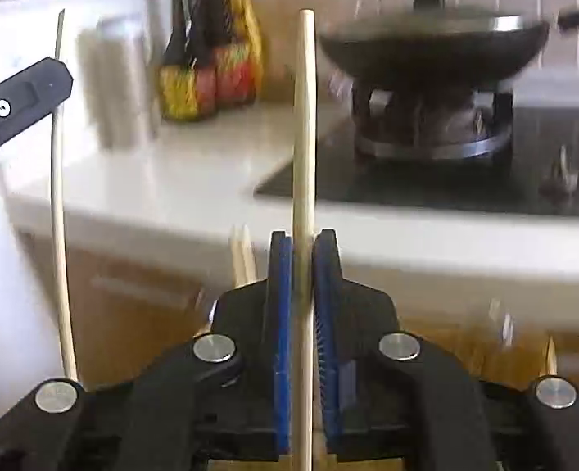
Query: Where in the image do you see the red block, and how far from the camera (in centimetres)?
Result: I don't see any red block in this image.
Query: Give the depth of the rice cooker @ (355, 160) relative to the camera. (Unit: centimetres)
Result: I can't see the rice cooker here.
Query: Point to a lidded black pan, then give the depth in centimetres.
Result: (436, 45), 48.4 centimeters
Query: depth of the white counter @ (469, 251)
(Unit: centimetres)
Result: From the viewpoint of this photo, the white counter @ (469, 251) is 39.0 centimeters away.
